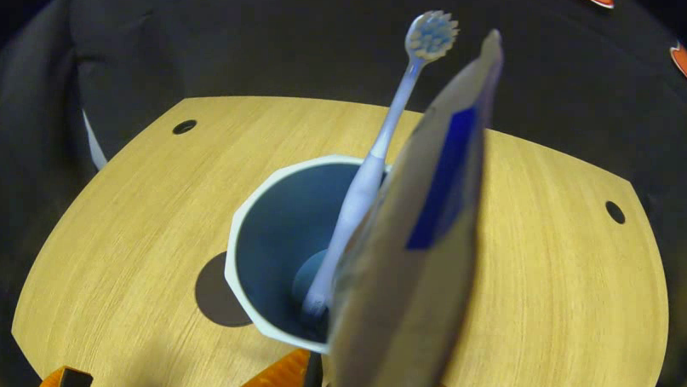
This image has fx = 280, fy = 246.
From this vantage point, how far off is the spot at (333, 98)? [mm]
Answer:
It's roughly 469 millimeters from the lens.
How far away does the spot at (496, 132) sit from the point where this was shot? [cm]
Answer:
40.8 centimeters or so.
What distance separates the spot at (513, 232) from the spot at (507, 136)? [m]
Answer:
About 0.233 meters.
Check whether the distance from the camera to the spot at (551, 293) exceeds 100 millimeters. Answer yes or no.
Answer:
yes
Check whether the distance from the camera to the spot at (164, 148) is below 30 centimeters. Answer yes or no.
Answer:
no
